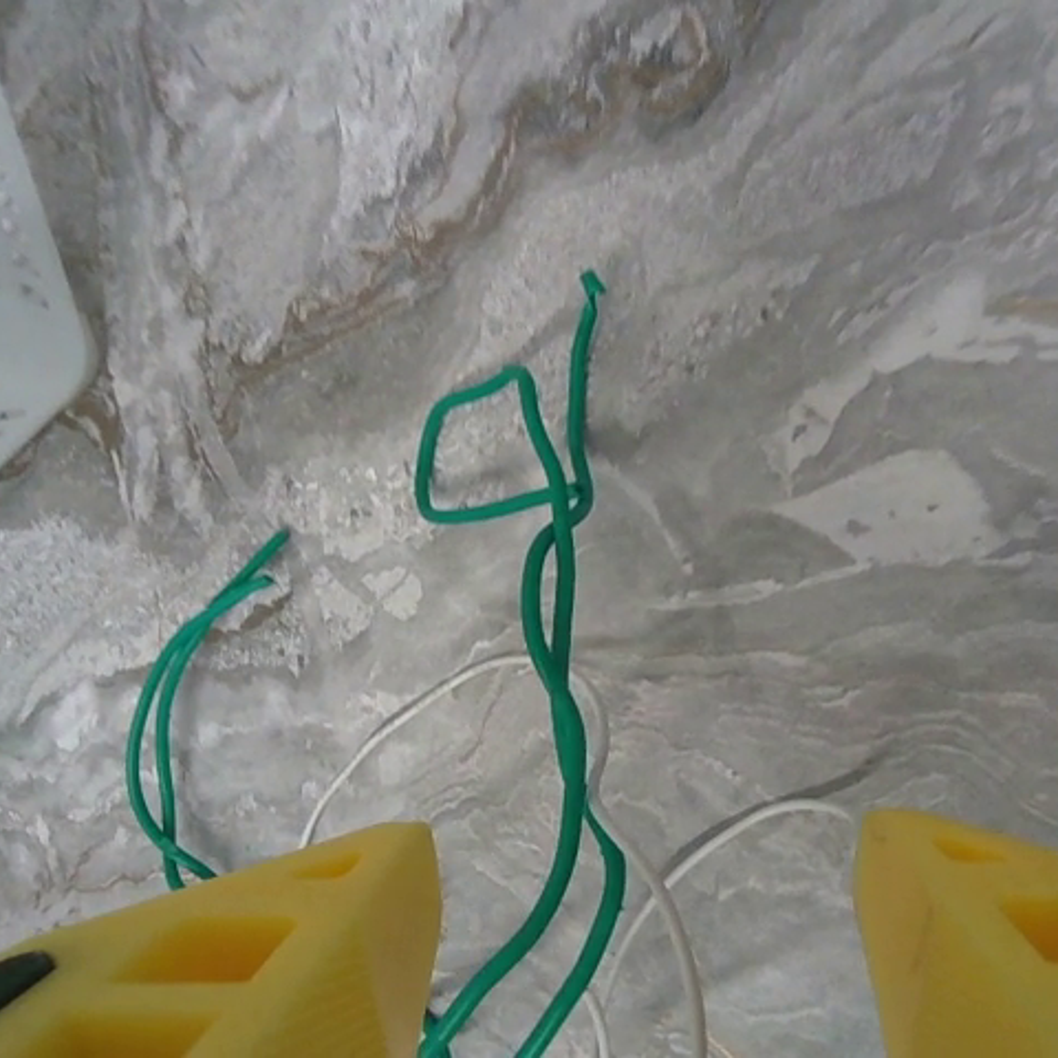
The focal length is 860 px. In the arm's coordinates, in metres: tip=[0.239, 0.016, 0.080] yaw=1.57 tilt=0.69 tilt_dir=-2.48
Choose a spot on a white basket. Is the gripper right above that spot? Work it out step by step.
White basket: at (7, 347)
Where the gripper would land: (814, 756)
Error right in the image: about -0.187 m
Error up in the image: about 0.093 m
Image right, in the arm's axes = (cos(yaw), sin(yaw)) = (cos(1.57), sin(1.57)) = (0.001, 1.000)
Image up, in the arm's axes = (-sin(yaw), cos(yaw)) = (-1.000, 0.001)
Move = error right * image right + error up * image up = -0.187 * (0.001, 1.000) + 0.093 * (-1.000, 0.001) = (-0.093, -0.187) m
Goal = tip + move = (0.239, 0.016) + (-0.093, -0.187) = (0.146, -0.171) m
Length of the move = sqrt((-0.093)^2 + (-0.187)^2) = 0.209 m
Lined up (within 0.02 m)? 0.209 >= 0.02, so no
